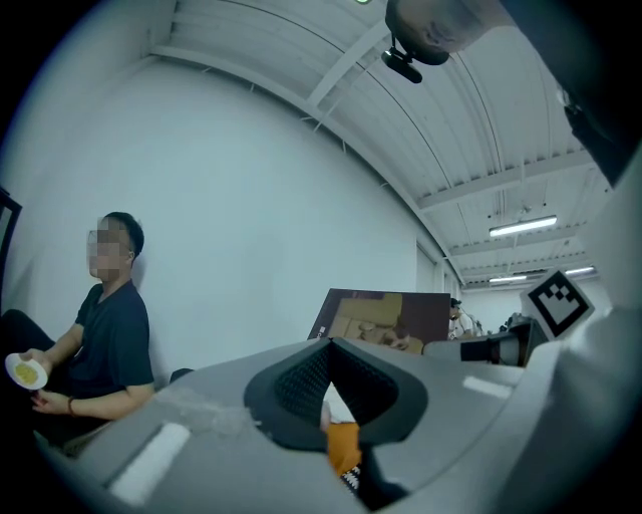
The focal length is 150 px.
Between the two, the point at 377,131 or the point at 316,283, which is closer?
the point at 316,283

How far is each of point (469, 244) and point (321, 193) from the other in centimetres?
343.6

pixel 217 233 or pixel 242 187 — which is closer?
pixel 217 233

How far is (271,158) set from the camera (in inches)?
35.20

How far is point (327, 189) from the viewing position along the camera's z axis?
1.16 meters

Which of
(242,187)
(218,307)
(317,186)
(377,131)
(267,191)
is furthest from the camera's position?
(377,131)

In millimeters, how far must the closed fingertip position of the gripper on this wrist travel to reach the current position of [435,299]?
170

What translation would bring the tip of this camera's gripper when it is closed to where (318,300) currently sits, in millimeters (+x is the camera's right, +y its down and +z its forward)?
(-80, 190, 841)

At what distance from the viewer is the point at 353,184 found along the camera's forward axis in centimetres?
138.0

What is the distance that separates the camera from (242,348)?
2.094 ft

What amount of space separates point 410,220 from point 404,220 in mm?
247

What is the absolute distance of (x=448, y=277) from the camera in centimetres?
359.9

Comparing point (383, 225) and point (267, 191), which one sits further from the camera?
point (383, 225)

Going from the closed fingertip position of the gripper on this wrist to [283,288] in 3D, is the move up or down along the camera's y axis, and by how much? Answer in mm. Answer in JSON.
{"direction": "down", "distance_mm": 94}

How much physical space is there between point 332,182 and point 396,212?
1056mm

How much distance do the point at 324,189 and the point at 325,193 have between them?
36 mm

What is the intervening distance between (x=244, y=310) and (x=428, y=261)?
3397 millimetres

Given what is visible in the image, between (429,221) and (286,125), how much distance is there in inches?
94.95

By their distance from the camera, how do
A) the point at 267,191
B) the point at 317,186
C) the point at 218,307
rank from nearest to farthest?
1. the point at 218,307
2. the point at 267,191
3. the point at 317,186

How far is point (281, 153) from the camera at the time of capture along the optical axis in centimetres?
94.7

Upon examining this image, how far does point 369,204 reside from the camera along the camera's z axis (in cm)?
147.9

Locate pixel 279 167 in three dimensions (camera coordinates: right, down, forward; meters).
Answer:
(-0.347, -0.657, 0.922)

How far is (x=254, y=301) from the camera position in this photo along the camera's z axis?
0.72 m

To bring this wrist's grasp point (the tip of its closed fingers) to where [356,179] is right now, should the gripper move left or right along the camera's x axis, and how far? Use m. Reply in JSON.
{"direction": "right", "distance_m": 0.264}

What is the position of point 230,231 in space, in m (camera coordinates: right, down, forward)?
(-0.514, -0.160, 0.699)

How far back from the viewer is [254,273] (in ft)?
2.45

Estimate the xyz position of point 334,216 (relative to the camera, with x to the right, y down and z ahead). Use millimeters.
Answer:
(37, -357, 1152)
